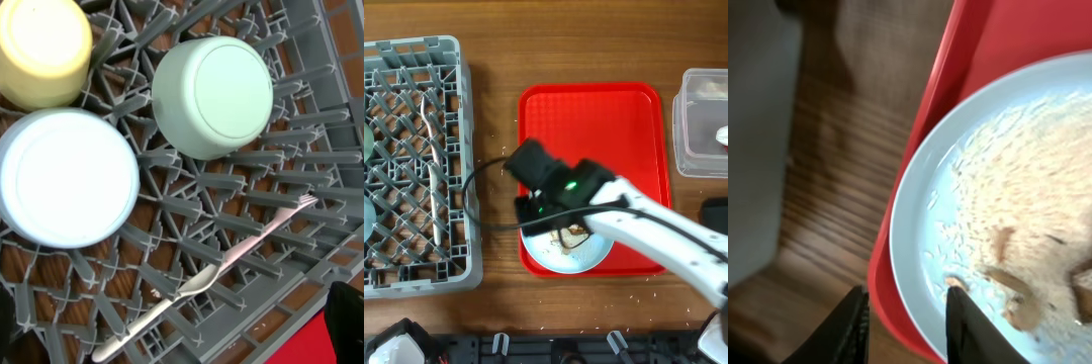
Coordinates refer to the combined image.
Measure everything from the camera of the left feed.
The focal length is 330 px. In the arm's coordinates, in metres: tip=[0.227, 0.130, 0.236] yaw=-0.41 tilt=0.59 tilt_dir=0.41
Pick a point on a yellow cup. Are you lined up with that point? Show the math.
Yellow cup: pixel (39, 53)
Spot straight below the gripper: (77, 222)
Error right in the image: about -0.026 m
Error up in the image: about 0.114 m
Image right, in the arm's axes = (cos(yaw), sin(yaw)) = (cos(-0.41), sin(-0.41)) = (0.917, -0.399)
Image up, in the arm's axes = (-sin(yaw), cos(yaw)) = (0.399, 0.917)
Move = error right * image right + error up * image up = -0.026 * (0.917, -0.399) + 0.114 * (0.399, 0.917) = (0.022, 0.115) m
Target = tip + move = (0.227, 0.130) + (0.022, 0.115) = (0.249, 0.245) m
Distance to move = sqrt(0.022^2 + 0.115^2) = 0.117 m
Lined up (within 0.02 m)? 0.117 >= 0.02, so no
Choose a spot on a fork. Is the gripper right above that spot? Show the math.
Fork: pixel (209, 275)
Spot straight below the gripper: (77, 222)
Error right in the image: about 0.152 m
Error up in the image: about -0.076 m
Image right, in the arm's axes = (cos(yaw), sin(yaw)) = (cos(-0.41), sin(-0.41)) = (0.917, -0.399)
Image up, in the arm's axes = (-sin(yaw), cos(yaw)) = (0.399, 0.917)
Move = error right * image right + error up * image up = 0.152 * (0.917, -0.399) + (-0.076) * (0.399, 0.917) = (0.109, -0.130) m
Target = tip + move = (0.227, 0.130) + (0.109, -0.130) = (0.336, 0.000) m
Distance to move = sqrt(0.109^2 + (-0.130)^2) = 0.170 m
Lined up (within 0.02 m)? 0.170 >= 0.02, so no
